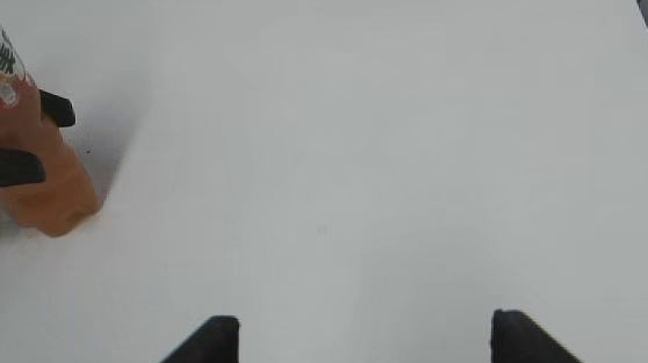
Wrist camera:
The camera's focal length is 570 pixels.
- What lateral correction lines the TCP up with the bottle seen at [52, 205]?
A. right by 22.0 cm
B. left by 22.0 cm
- B. left by 22.0 cm
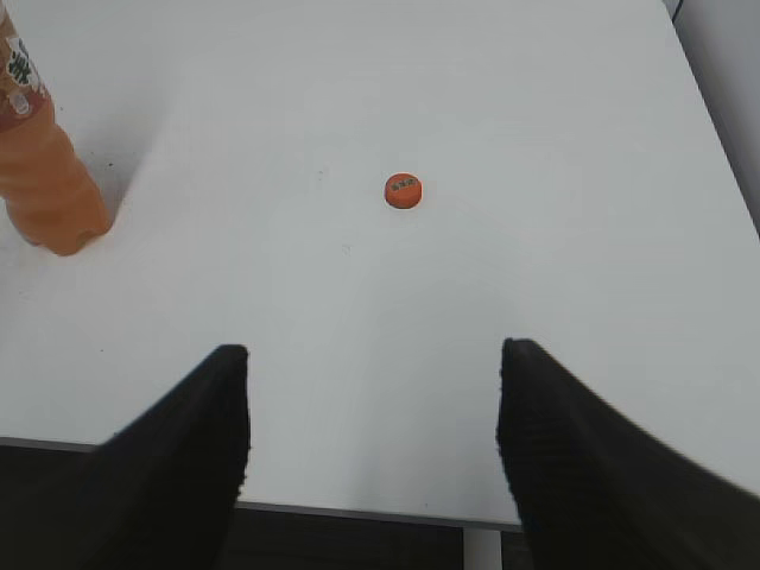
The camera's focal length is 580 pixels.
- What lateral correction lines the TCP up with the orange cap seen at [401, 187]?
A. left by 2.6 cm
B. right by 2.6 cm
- B. right by 2.6 cm
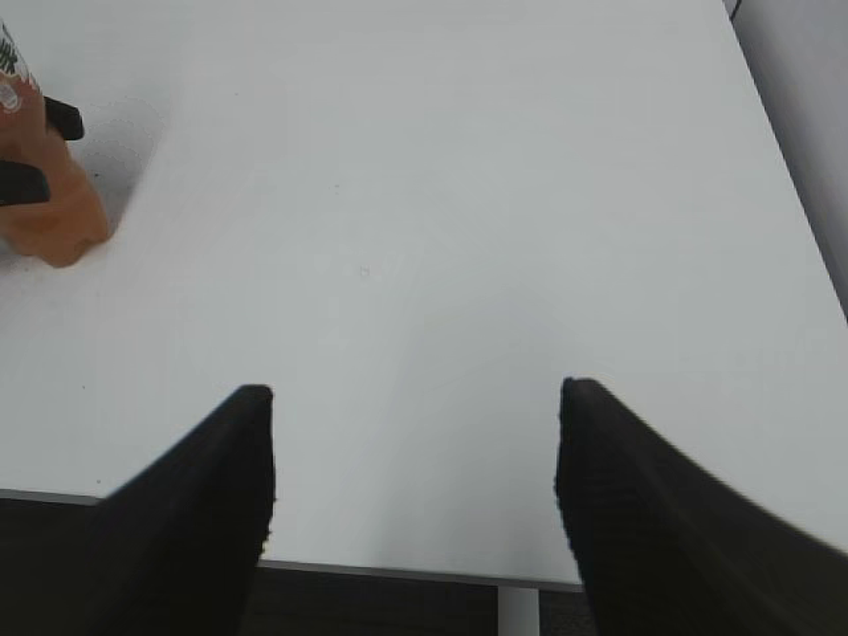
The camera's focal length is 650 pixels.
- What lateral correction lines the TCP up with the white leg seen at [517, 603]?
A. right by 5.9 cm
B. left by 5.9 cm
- A. right by 5.9 cm
